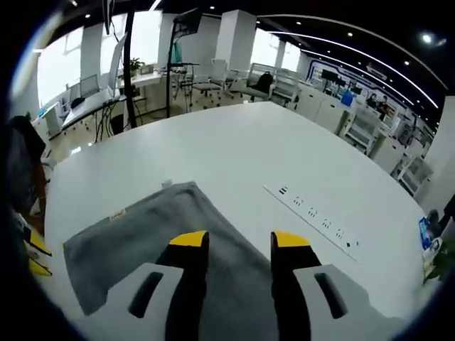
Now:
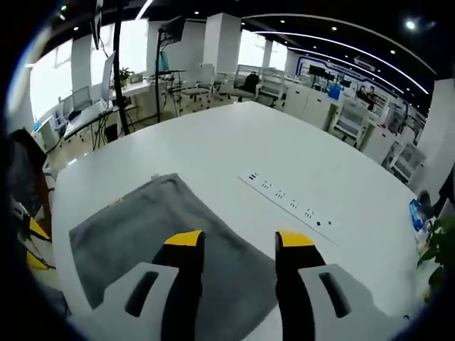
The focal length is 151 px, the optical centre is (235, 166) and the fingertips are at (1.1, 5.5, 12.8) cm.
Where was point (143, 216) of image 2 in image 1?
[153, 234]
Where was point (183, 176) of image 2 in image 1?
[200, 185]
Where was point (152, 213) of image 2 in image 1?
[164, 230]
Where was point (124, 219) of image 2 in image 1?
[129, 236]
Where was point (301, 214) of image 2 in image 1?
[318, 224]
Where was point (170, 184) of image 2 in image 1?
[186, 195]
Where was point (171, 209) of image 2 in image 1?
[187, 225]
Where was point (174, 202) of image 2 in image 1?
[192, 218]
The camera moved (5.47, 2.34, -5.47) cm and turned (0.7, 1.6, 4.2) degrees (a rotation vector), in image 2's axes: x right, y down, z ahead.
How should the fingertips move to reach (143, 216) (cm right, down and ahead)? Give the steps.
Match in image 1: (153, 234)
Lens distortion: too large to triangulate
Estimated depth ~ 25.4 cm
Right of the camera ~ -18.6 cm
Down from the camera ~ 10.2 cm
Offset = (right, down, depth) - fingertips = (-18.6, 10.2, 25.4) - (1.1, 5.5, 12.8) = (-19.7, 4.7, 12.6) cm
Between the fingers? no
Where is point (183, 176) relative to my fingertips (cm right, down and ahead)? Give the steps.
Match in image 1: (200, 185)
Lens distortion: too large to triangulate
Estimated depth ~ 35.6 cm
Right of the camera ~ -12.8 cm
Down from the camera ~ 2.6 cm
Offset = (right, down, depth) - fingertips = (-12.8, 2.6, 35.6) - (1.1, 5.5, 12.8) = (-13.9, -2.9, 22.8) cm
Between the fingers? no
